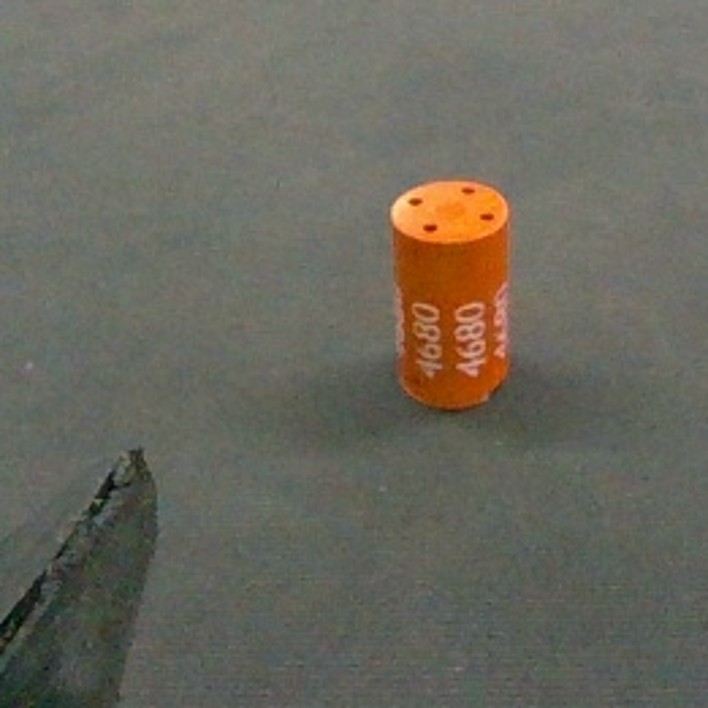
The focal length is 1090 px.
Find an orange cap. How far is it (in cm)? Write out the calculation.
Position in the image: (448, 294)
Opposite edges: (450, 180), (450, 410)
Apparent span = 410 - 180 = 230 px
Real span ≈ 9.1 cm
Distance from the camera = focal length * real span / apparent span = 1090 * 9.1 / 230 = 43.1 cm
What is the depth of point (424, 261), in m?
0.397
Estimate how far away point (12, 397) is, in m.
0.437
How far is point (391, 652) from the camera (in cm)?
33.3
